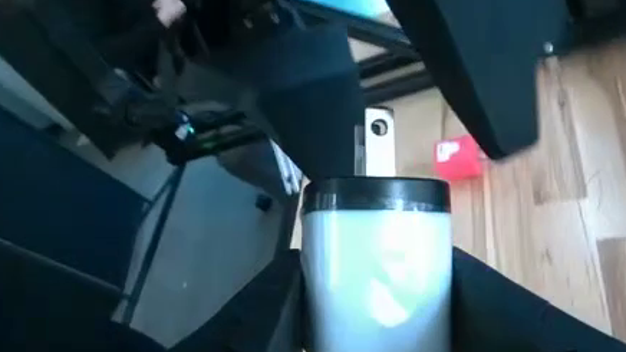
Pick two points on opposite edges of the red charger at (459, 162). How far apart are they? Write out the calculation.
Real size ≈ 4.0 cm
Edges: (456, 138), (462, 178)
Apparent size = √((462 - 456)² + (178 - 138)²) = 40 px
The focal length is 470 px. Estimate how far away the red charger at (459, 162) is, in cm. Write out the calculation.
Depth = focal length · real size / apparent size = 470 · 4.0 / 40 = 47.0 cm
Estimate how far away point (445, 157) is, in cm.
45.5
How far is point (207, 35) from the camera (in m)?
0.157
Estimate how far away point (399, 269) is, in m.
0.088
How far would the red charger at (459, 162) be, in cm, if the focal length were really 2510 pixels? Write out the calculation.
Depth = focal length · real size / apparent size = 2510 · 4.0 / 40 = 251.0 cm
